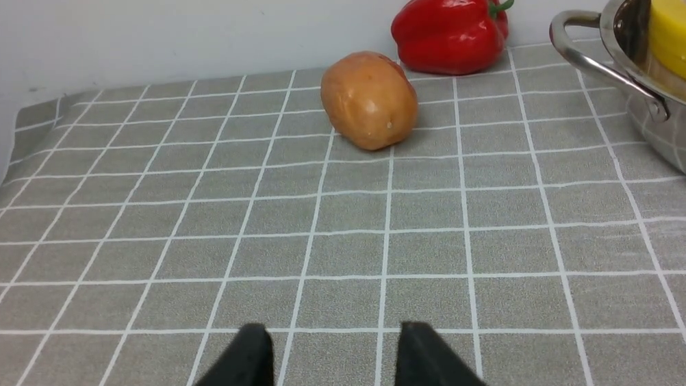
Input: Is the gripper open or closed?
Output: It is open.
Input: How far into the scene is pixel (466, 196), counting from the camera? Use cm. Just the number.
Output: 36.9
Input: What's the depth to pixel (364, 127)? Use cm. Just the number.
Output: 39.4
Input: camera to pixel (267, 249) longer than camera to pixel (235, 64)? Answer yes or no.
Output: no
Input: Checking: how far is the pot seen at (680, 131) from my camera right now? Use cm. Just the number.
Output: 32.7
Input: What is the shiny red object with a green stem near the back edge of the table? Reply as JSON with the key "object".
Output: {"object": "bell pepper"}
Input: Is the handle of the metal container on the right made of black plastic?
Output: No, it's shiny metal.
